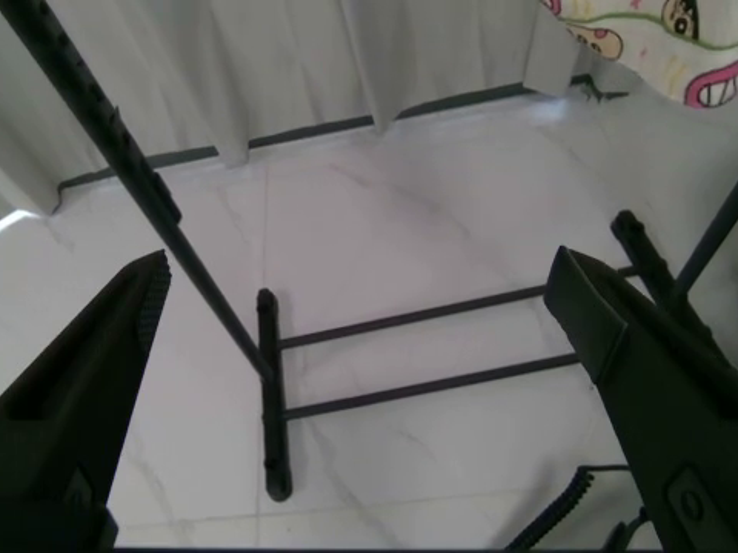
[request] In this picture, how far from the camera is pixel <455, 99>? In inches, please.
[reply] 49.1 in
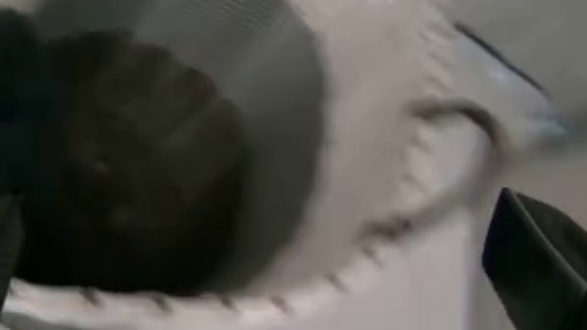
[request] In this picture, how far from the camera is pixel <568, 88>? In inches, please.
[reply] 55.9 in
